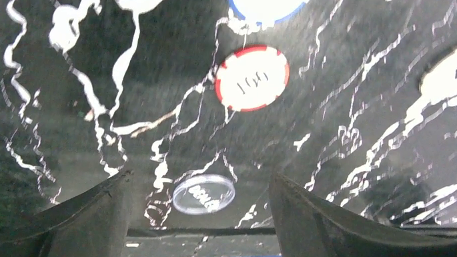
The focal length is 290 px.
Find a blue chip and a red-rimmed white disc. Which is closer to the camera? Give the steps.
Blue chip: at (265, 1), depth ≈ 12.2 cm
Red-rimmed white disc: at (252, 75), depth ≈ 15.3 cm
Compare the depths: 12.2 < 15.3
Answer: blue chip
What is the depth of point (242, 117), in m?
0.18
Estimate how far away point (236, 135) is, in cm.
18.9
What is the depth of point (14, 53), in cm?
12.5
